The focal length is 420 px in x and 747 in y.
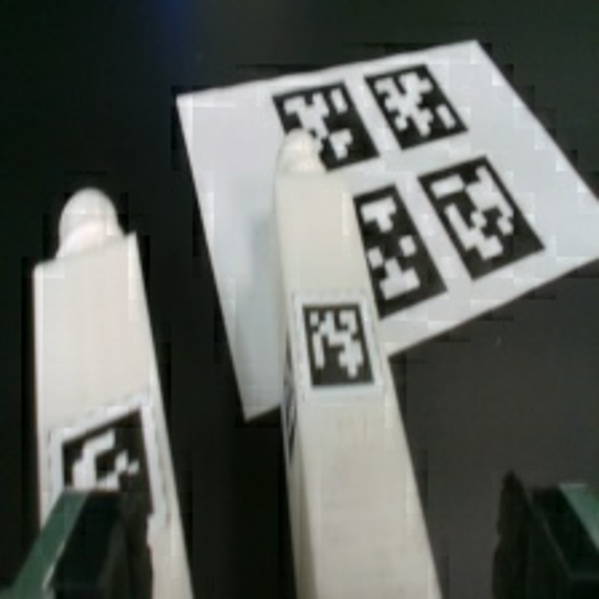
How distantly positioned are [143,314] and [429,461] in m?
0.103

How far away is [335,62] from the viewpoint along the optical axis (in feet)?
0.891

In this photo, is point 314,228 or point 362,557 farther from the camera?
point 314,228

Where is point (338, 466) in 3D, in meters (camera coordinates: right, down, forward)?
(0.009, 0.026, 0.114)

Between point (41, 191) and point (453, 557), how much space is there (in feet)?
0.630

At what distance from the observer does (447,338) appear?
7.12 inches

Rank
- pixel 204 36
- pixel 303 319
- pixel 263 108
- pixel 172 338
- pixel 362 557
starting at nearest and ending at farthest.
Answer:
pixel 362 557 → pixel 303 319 → pixel 172 338 → pixel 263 108 → pixel 204 36

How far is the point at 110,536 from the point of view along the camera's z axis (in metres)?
0.072

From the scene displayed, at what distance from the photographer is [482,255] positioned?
20.6cm

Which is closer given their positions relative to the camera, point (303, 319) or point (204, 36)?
point (303, 319)

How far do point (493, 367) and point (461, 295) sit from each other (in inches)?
0.96

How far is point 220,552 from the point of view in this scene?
0.133 meters

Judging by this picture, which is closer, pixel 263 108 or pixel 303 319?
pixel 303 319

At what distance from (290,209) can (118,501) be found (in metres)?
0.095

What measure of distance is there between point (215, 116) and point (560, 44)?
264 millimetres

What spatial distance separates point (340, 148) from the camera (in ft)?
0.762

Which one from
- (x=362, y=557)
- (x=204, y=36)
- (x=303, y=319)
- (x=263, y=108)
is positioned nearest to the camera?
(x=362, y=557)

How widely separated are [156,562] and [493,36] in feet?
1.021

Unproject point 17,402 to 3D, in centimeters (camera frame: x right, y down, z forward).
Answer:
(-9.9, 2.1, 14.7)

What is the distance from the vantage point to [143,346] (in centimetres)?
12.9

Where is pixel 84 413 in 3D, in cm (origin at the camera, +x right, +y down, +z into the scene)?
(-6.1, 1.8, 11.7)

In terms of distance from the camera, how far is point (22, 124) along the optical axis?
0.695ft

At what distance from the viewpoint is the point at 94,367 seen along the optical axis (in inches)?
4.88
